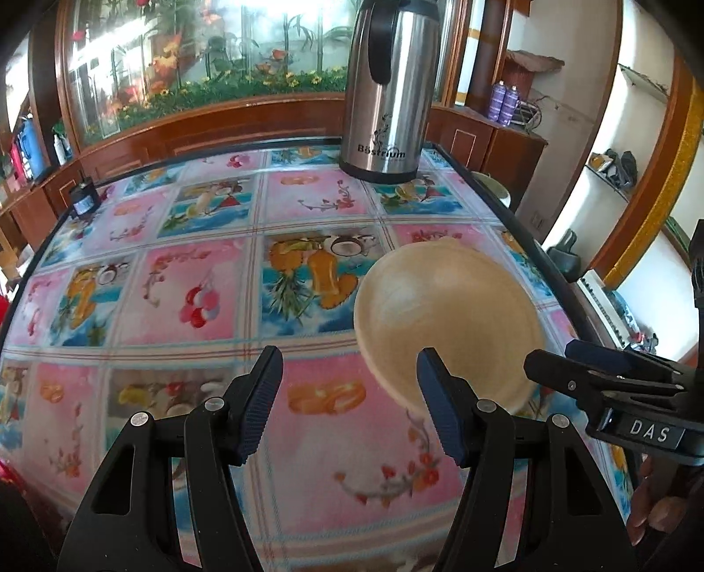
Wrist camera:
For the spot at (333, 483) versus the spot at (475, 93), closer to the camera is the spot at (333, 483).
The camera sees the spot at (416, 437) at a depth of 160 millimetres.
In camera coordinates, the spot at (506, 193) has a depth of 968 millimetres.
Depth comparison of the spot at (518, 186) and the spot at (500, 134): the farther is the spot at (518, 186).
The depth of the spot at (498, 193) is 952 millimetres.
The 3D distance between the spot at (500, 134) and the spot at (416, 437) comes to 1302 millimetres.
